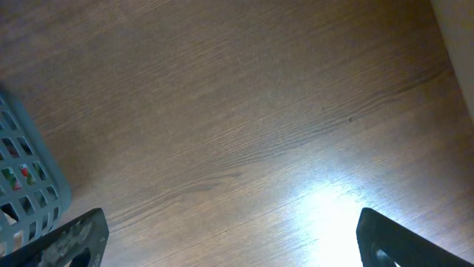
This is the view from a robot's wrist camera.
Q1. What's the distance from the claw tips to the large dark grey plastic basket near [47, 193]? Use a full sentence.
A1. The distance from the fingertips to the large dark grey plastic basket is 321 millimeters.

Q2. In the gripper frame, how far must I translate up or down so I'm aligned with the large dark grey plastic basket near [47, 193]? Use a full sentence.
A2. In the end effector's frame, the vertical correction needed to align with the large dark grey plastic basket near [47, 193] is 125 millimeters down.

